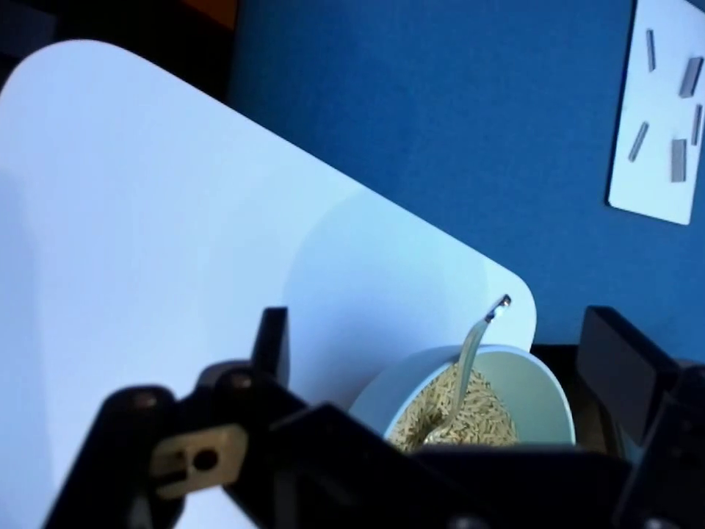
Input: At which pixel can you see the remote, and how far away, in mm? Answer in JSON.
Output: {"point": null, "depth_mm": null}
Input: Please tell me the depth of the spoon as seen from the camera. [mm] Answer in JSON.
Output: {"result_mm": 261}
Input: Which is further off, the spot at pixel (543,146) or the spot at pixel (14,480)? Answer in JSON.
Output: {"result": "spot at pixel (543,146)"}
